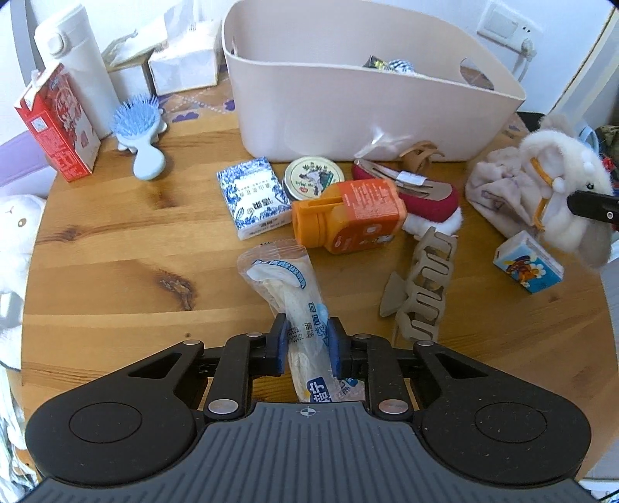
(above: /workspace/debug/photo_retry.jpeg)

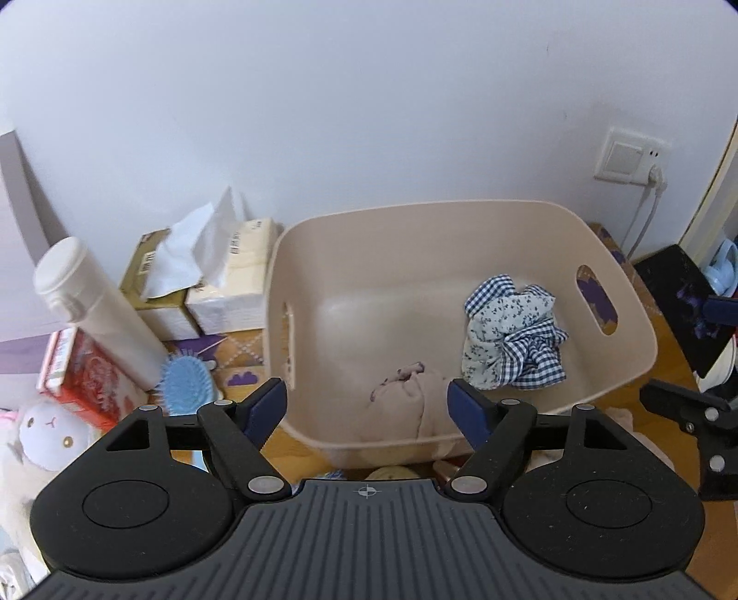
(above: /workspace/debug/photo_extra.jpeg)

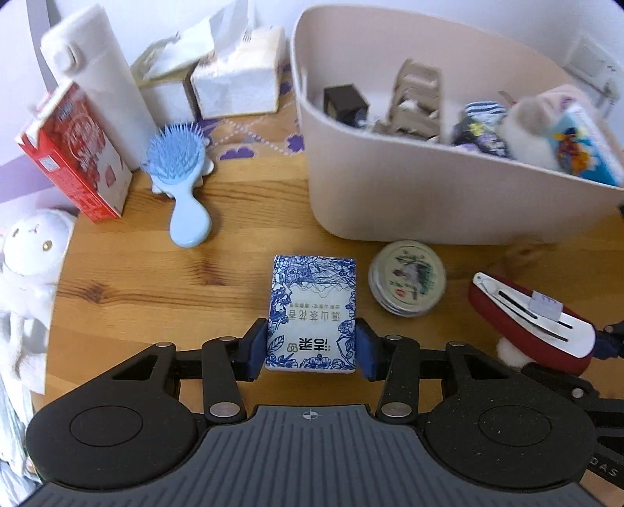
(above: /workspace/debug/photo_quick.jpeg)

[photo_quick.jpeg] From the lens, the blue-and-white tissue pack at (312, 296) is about 5.2 inches away.
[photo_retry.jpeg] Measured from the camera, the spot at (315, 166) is 9.0 inches away.
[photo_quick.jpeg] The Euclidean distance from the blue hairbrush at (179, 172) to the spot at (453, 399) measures 10.0 inches.
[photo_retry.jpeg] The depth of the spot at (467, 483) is 1.4 inches.
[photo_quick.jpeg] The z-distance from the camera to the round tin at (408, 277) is 7.5 inches.
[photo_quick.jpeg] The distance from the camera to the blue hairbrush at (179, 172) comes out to 9.0 inches.
